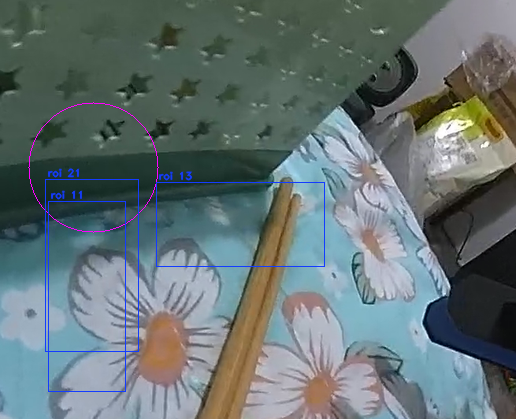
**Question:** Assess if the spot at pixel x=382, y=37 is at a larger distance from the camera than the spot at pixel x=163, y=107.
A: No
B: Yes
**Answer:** B

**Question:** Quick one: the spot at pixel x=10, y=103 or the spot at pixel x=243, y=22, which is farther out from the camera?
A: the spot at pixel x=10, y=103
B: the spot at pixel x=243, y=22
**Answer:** B

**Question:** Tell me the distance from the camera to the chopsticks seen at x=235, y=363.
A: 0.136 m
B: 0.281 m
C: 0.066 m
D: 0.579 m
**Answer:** A

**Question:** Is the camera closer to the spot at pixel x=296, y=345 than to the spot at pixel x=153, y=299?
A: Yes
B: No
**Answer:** B

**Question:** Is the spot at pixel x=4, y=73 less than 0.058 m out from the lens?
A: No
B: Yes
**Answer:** A

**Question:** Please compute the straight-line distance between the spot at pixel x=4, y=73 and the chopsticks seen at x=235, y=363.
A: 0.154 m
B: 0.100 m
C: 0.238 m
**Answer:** B

